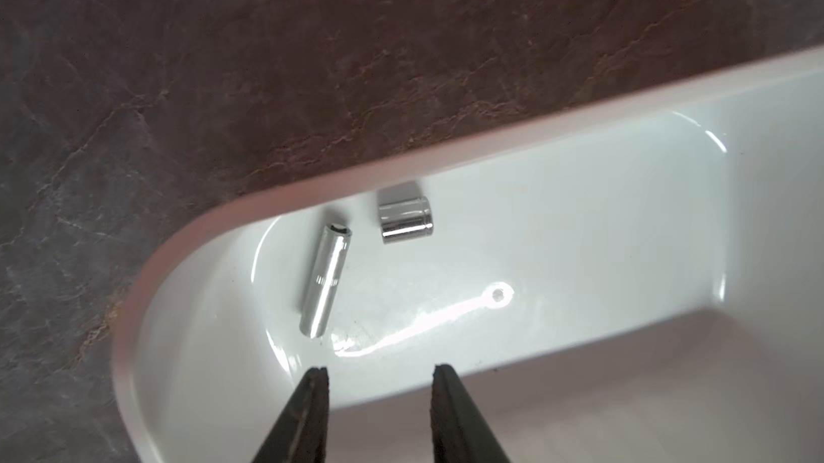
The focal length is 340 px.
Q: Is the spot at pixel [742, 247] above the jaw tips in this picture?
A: Yes.
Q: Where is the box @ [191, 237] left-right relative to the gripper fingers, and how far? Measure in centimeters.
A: Looks like 4.4 cm left.
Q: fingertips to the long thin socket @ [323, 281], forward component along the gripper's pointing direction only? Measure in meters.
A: 0.051 m more.
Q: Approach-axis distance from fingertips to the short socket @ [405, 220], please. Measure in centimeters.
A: 6.0 cm along the approach axis.
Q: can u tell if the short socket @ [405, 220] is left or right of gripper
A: Right, I think.
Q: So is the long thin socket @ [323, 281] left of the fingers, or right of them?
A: For the long thin socket @ [323, 281], it's left.
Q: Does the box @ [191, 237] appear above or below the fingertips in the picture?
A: In the picture, the box @ [191, 237] is above the fingertips.
